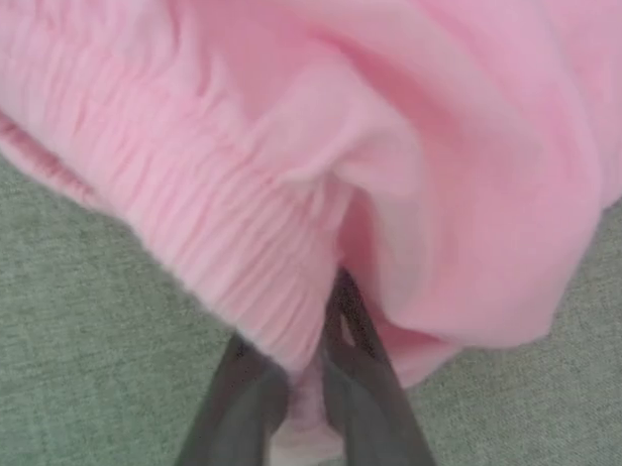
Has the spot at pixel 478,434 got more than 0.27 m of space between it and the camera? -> nope
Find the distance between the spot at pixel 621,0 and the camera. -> 0.154 m
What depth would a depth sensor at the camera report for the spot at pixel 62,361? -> 0.119 m
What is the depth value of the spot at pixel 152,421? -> 0.123 m
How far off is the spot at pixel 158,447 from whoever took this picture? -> 0.122 m
